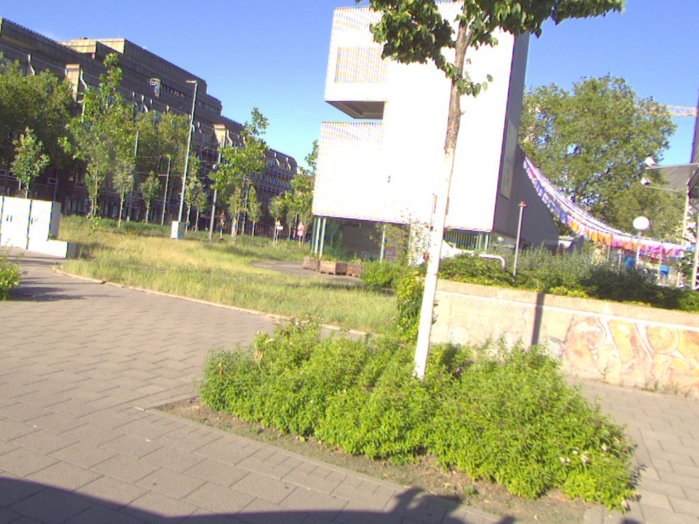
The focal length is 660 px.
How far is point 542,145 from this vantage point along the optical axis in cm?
7821

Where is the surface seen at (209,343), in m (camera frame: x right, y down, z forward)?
(-1.60, 0.89, 7.36)

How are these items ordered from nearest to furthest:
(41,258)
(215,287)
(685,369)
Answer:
1. (685,369)
2. (215,287)
3. (41,258)

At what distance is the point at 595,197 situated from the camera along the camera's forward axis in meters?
83.3

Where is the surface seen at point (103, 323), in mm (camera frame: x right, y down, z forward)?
(-2965, 718, 7592)

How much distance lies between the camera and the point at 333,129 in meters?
35.7

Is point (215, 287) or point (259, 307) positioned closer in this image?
point (259, 307)

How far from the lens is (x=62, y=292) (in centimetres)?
960

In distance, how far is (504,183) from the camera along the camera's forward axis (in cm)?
3393

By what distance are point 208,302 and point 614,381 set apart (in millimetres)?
5942

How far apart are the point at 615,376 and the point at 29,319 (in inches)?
275

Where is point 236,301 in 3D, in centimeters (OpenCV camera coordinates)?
(-189, 64, 1080)

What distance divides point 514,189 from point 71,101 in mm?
57278

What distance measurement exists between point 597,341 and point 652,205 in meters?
70.6

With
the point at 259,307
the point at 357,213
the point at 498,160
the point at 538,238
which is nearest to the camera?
the point at 259,307

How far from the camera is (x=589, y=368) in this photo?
28.2 feet

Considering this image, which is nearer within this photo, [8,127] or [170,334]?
[170,334]

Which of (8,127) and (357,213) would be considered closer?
(357,213)

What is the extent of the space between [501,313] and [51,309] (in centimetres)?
584

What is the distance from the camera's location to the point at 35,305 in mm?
8185

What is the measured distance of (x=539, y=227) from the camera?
1959 inches

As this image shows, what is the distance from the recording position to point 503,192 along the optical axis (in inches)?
1336

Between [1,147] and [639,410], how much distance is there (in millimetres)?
76640
